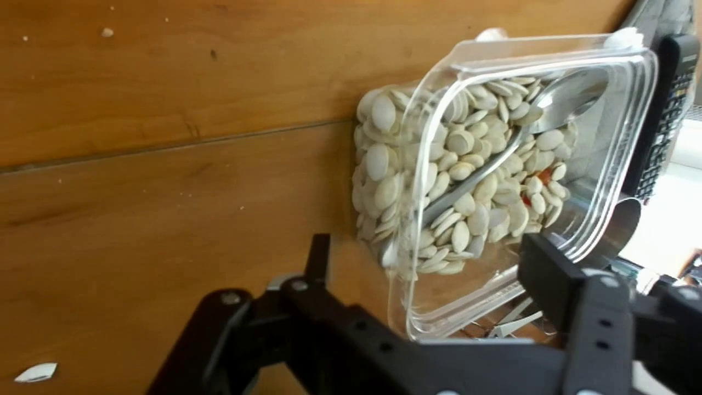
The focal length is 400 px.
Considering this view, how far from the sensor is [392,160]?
0.578 ft

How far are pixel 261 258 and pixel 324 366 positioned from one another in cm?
10.8

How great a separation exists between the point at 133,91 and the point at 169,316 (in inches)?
3.91

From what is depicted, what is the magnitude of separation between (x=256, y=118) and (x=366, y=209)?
71mm

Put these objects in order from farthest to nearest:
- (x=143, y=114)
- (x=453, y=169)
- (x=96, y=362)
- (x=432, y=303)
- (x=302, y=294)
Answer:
(x=432, y=303) → (x=453, y=169) → (x=96, y=362) → (x=143, y=114) → (x=302, y=294)

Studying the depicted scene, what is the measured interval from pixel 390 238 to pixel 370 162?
40mm

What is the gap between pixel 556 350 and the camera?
0.094m

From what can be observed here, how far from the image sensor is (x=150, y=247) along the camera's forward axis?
16.6 cm

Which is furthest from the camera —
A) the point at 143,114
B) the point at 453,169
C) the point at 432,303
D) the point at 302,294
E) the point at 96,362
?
the point at 432,303

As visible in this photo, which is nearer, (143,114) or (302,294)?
(302,294)

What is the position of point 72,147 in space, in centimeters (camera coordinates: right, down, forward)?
(-9.7, -1.8, 13.8)

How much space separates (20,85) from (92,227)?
0.173 ft

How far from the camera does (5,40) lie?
0.390ft

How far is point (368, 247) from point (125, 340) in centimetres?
12.6

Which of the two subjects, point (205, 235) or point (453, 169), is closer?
point (205, 235)

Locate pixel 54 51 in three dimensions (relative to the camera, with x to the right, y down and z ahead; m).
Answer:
(-0.094, -0.047, 0.126)

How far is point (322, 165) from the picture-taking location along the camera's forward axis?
0.200 metres

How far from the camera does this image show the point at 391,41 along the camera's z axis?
197 mm

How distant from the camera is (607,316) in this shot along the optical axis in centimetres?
9.6

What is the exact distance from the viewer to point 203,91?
6.13 inches

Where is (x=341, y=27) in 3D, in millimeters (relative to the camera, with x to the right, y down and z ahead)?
(-6, -77, 179)

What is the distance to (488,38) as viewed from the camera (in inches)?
9.26
